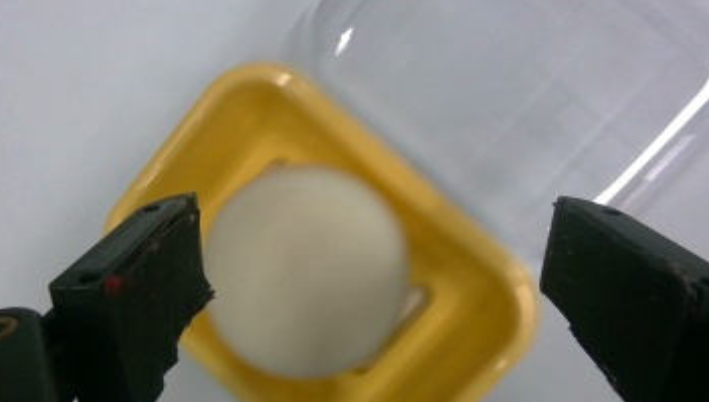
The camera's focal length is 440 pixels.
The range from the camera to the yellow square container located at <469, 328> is 158 mm.
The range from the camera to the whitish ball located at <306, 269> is 131 mm.
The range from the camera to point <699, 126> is 163 mm.
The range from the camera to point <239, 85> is 141 mm.
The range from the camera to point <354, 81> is 174 mm.
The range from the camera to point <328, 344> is 129 mm.
